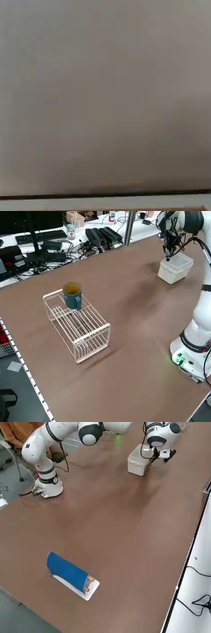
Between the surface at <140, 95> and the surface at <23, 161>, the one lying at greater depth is the surface at <23, 161>.
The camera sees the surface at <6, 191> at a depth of 25.6cm.
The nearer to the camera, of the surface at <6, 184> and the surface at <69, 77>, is the surface at <69, 77>.
